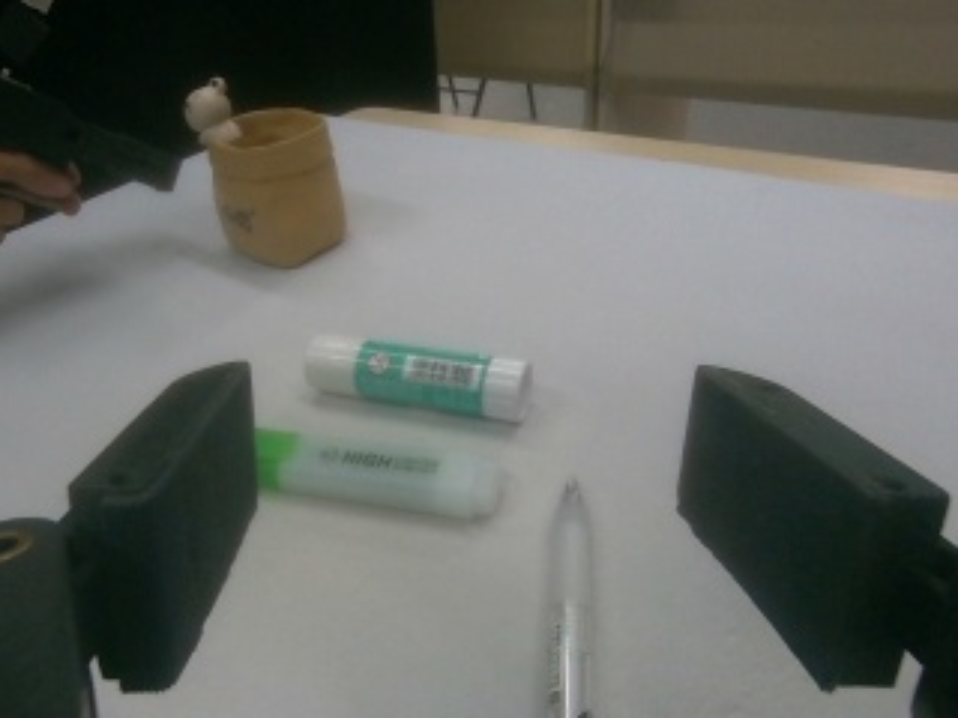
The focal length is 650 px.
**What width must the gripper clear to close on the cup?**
7.3 centimeters.

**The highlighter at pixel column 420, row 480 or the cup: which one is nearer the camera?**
The highlighter.

